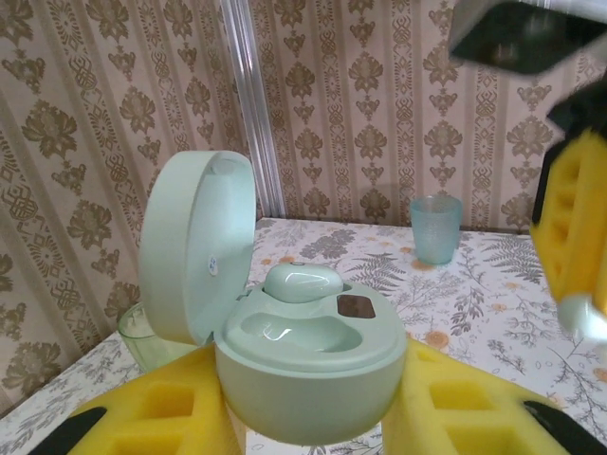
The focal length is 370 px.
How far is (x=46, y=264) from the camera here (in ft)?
1.570

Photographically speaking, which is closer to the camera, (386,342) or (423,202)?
(386,342)

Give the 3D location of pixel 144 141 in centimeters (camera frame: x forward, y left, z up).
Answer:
(60.0, 26.5, 14.1)

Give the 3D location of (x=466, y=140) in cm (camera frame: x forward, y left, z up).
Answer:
(67.4, -29.2, 16.0)

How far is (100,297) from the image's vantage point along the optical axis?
0.546 meters

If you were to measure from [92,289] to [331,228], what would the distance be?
0.447 meters

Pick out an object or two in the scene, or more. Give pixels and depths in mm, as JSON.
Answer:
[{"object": "open charging case", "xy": [305, 335], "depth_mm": 77}]

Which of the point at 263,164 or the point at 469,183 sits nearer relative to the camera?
the point at 469,183

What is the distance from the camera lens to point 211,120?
0.734 m

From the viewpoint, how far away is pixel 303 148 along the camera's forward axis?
82.8 centimetres

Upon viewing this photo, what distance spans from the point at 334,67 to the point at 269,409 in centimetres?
74.7

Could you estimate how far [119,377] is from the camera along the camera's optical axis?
462 millimetres

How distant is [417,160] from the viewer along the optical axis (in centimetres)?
72.8

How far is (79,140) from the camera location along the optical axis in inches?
19.94

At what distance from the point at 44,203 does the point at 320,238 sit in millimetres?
458

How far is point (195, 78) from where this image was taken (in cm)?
69.0

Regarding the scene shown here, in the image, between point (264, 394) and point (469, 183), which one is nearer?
point (264, 394)

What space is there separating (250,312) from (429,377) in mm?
38
